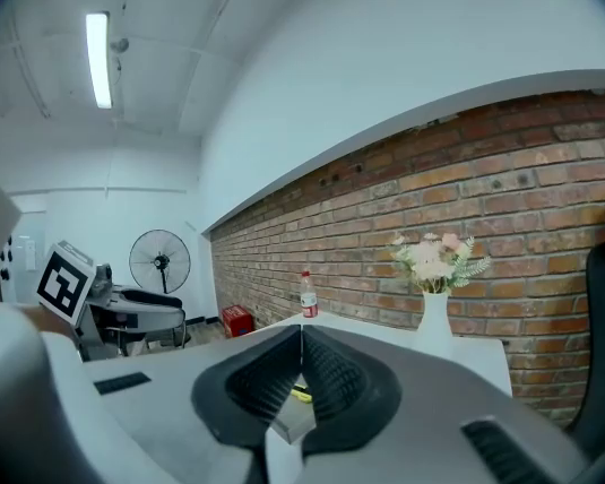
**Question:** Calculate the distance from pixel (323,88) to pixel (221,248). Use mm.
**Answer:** around 1913mm

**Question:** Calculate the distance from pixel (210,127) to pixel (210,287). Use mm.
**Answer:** around 2320mm

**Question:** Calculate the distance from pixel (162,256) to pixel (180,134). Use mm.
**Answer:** around 1969mm

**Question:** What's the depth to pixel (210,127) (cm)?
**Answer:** around 194.6cm

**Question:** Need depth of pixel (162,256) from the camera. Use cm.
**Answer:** around 171.1cm

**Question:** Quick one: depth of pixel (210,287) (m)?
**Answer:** around 2.349m

